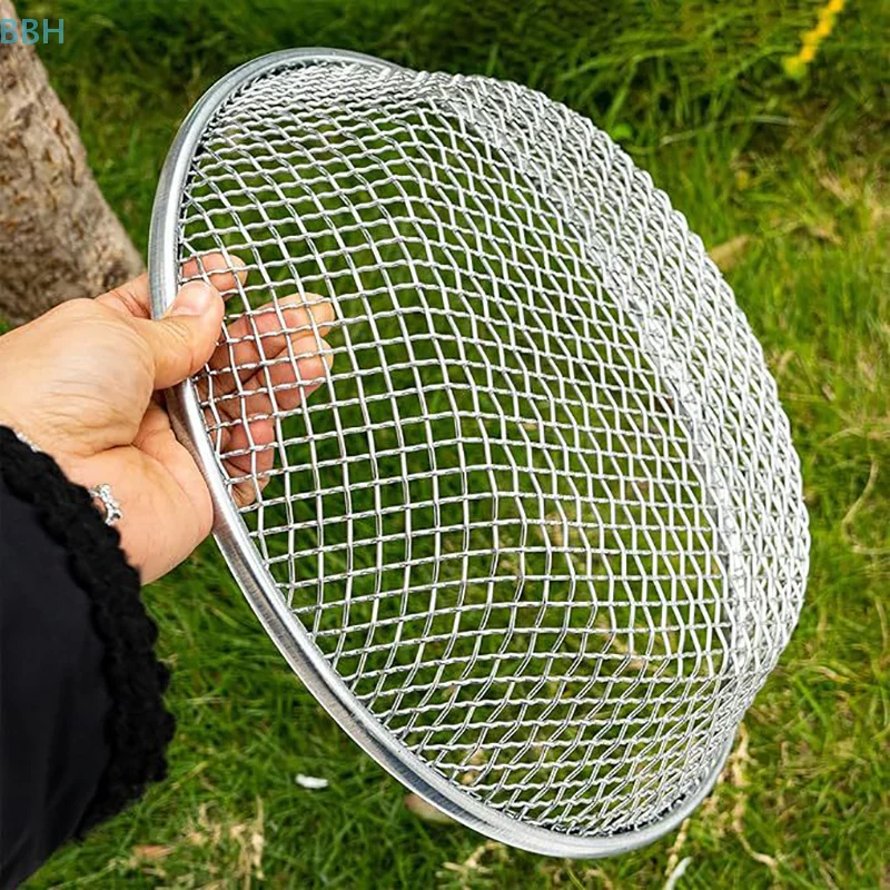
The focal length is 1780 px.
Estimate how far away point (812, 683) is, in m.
0.734
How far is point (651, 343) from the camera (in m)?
0.685
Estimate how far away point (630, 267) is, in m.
0.667
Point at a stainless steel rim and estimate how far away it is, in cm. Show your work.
Location: (265, 582)
Edge pixels: (170, 148), (493, 838)
Size in pixels = sqrt((493 - 170)**2 + (838 - 148)**2) = 762 px
Real size ~ 22.4 cm
Depth = focal length * real size / size in pixels = 1780 * 22.4 / 762 = 52.3 cm
